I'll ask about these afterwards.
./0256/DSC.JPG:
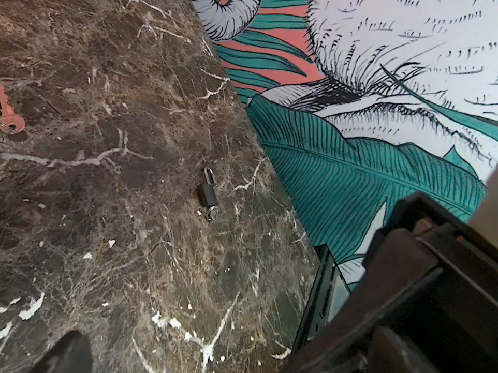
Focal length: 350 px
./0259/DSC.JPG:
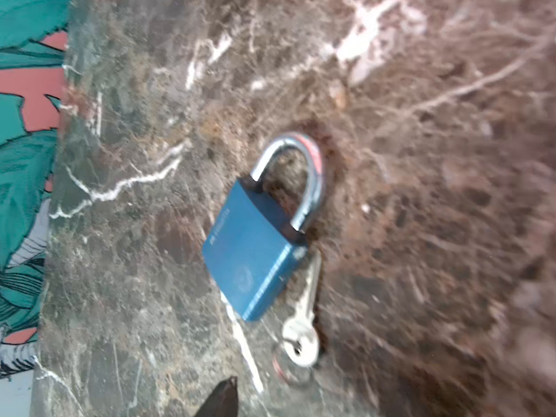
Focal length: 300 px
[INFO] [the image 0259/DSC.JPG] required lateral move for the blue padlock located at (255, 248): left
